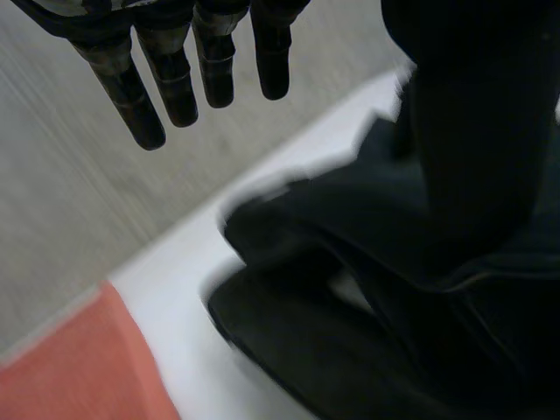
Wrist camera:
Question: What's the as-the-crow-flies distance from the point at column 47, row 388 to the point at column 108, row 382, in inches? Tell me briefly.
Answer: I'd say 3.4 in.

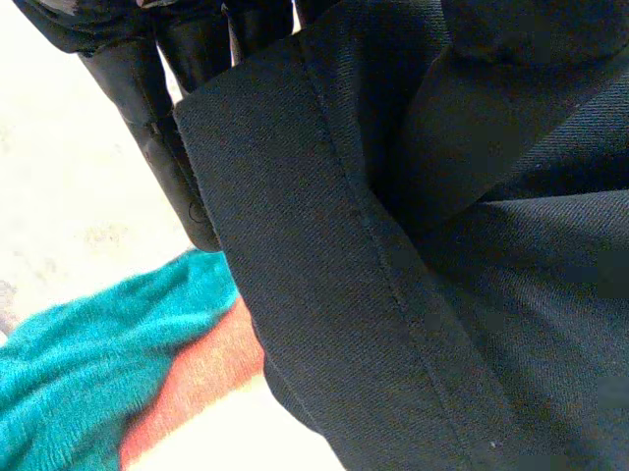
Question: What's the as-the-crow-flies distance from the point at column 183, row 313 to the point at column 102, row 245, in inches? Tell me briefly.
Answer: I'd say 13.5 in.

